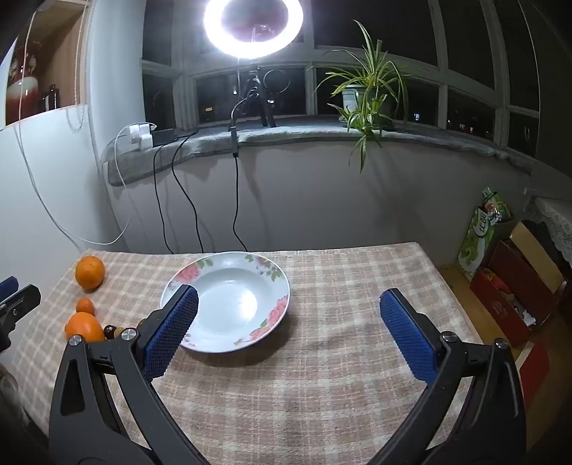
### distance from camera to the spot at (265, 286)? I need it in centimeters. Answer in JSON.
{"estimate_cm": 30.1}

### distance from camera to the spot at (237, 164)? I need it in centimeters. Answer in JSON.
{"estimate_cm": 49.3}

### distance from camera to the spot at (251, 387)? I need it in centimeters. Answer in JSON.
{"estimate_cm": 18.5}

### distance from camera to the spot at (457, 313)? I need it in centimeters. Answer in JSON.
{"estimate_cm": 23.1}

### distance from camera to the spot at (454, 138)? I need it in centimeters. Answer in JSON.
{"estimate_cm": 51.5}

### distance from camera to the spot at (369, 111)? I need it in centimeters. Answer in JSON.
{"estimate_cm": 34.9}

